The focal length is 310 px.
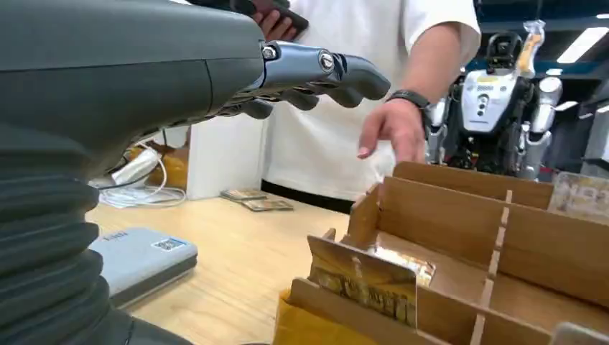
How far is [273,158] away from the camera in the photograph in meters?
0.70

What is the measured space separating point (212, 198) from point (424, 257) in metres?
0.44

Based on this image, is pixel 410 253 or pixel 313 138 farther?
pixel 313 138

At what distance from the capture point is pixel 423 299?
0.16 metres

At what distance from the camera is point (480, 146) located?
6.027 ft

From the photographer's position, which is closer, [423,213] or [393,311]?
[393,311]

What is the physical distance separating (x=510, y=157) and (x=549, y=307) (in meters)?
1.84

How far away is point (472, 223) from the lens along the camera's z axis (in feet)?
0.76

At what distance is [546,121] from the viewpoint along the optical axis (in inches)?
62.30

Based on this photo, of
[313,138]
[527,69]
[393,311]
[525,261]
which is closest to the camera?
[393,311]

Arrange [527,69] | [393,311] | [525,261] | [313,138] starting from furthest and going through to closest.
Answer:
[527,69], [313,138], [525,261], [393,311]

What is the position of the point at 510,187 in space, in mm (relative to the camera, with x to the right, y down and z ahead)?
(157, 11, 238)

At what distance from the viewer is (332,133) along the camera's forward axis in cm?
63.1

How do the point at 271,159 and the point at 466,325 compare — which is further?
the point at 271,159

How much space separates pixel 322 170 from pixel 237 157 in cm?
17.8

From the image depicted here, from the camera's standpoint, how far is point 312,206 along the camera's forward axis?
0.64 metres

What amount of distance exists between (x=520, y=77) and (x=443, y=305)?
194.7cm

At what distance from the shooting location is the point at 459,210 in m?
0.23

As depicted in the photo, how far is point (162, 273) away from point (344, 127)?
0.45 m

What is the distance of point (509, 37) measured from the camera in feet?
5.85

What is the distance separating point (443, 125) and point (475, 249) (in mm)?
1956

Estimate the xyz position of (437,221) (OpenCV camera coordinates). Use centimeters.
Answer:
(10.4, 3.8, 24.7)

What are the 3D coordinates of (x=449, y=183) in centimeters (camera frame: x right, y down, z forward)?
(12.3, 0.8, 26.6)
